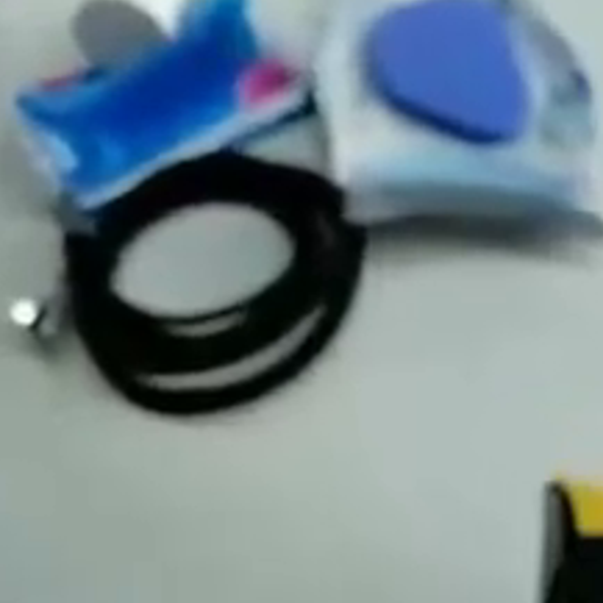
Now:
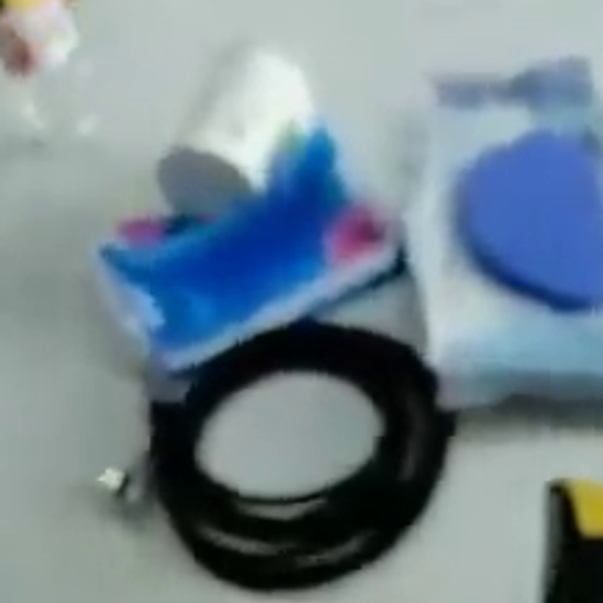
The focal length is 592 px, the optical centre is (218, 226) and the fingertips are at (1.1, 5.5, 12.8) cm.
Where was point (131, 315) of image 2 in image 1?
[45, 157]
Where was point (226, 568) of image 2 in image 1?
[142, 392]
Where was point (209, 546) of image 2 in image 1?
[125, 371]
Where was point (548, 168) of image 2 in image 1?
[459, 22]
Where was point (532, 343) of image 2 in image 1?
[440, 167]
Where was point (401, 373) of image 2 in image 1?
[311, 202]
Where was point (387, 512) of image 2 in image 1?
[302, 322]
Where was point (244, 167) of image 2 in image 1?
[156, 14]
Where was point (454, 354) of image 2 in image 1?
[361, 174]
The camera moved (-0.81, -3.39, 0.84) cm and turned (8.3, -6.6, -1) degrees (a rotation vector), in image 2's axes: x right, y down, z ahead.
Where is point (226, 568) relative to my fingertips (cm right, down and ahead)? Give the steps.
Same point in image 1: (142, 392)
Lens distortion: too large to triangulate
Estimated depth ≈ 17.9 cm
Right of the camera ≈ 0.3 cm
Down from the camera ≈ 11.8 cm
From the fingertips = (right, down, depth) - fingertips = (0.3, 11.8, 17.9) - (1.1, 5.5, 12.8) = (-0.8, 6.3, 5.1) cm
Would closing now pinch that exact spot? no
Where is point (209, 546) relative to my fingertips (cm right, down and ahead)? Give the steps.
Same point in image 1: (125, 371)
Lens distortion: too large to triangulate
Estimated depth ≈ 18.5 cm
Right of the camera ≈ -0.3 cm
Down from the camera ≈ 11.2 cm
From the fingertips = (right, down, depth) - fingertips = (-0.3, 11.2, 18.5) - (1.1, 5.5, 12.8) = (-1.4, 5.7, 5.7) cm
Would closing now pinch that exact spot? no
